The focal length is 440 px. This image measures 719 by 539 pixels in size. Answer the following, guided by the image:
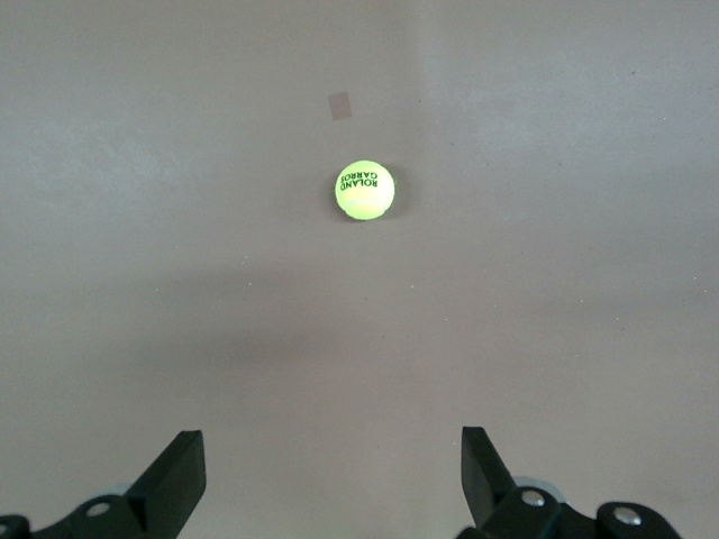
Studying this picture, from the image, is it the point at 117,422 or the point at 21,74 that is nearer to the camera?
the point at 21,74

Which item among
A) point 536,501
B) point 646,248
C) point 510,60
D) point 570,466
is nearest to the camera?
point 536,501

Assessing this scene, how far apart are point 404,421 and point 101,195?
500mm

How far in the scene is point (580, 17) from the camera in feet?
1.619

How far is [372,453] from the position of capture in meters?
0.614

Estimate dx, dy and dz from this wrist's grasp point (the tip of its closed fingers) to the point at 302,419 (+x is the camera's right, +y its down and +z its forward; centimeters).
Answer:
(-7.4, 14.1, 44.3)

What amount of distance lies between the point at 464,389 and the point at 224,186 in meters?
0.413

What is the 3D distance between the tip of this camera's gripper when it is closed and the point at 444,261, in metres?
0.416

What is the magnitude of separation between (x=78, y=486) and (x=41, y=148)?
0.485m

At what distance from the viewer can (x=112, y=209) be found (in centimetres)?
55.7

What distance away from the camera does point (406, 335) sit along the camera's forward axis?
57.8 centimetres

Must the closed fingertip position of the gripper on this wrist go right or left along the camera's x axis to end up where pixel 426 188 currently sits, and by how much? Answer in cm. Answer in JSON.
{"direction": "right", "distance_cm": 8.9}

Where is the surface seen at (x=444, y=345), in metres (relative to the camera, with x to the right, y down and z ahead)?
(0.108, 0.094, 0.579)

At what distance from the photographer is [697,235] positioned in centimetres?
53.8

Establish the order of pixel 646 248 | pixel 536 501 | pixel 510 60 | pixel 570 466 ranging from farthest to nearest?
pixel 570 466, pixel 646 248, pixel 510 60, pixel 536 501

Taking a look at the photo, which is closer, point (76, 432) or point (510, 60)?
point (510, 60)

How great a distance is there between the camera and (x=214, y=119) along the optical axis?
0.530 meters

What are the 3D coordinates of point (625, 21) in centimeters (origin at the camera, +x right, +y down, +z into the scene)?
(29.9, -28.8, 49.3)

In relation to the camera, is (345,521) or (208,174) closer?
(208,174)

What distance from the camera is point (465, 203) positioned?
54.0 centimetres

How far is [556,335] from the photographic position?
0.570m

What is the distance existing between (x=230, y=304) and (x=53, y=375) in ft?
0.922

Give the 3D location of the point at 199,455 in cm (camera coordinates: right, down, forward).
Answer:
(-5.6, 6.2, 14.9)

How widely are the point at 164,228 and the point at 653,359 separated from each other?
0.664m

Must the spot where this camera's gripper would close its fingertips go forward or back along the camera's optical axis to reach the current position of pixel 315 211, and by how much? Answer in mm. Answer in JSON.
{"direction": "forward", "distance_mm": 385}

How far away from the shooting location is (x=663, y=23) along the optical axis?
49.2 cm

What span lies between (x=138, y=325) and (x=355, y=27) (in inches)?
18.53
